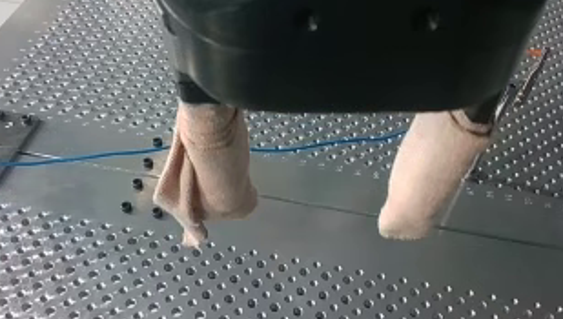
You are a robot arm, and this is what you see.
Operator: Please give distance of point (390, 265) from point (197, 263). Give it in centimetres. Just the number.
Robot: 17.7
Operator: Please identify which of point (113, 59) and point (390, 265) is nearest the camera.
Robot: point (390, 265)
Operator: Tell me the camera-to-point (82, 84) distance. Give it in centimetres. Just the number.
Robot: 65.3
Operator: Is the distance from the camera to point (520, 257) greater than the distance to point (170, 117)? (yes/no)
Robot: no
